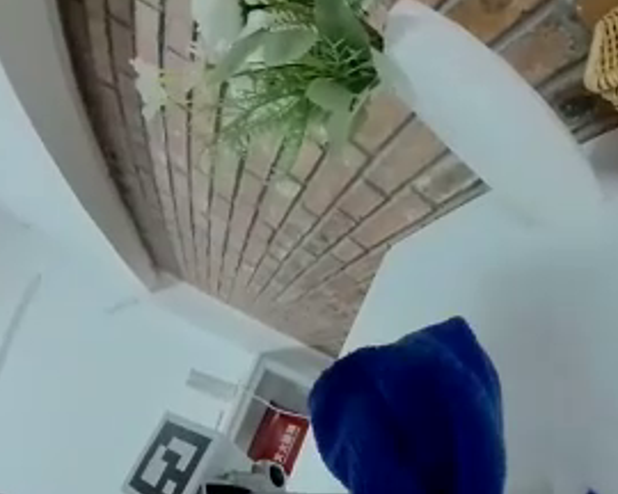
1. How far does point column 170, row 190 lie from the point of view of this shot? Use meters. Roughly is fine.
0.98 m
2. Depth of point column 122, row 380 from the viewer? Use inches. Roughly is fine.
76 in
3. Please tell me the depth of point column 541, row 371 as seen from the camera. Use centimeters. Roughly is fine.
18 cm
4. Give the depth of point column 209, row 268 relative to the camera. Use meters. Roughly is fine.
1.52 m
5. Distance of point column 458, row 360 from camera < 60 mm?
No
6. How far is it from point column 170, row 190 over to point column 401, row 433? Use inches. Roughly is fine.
39 in
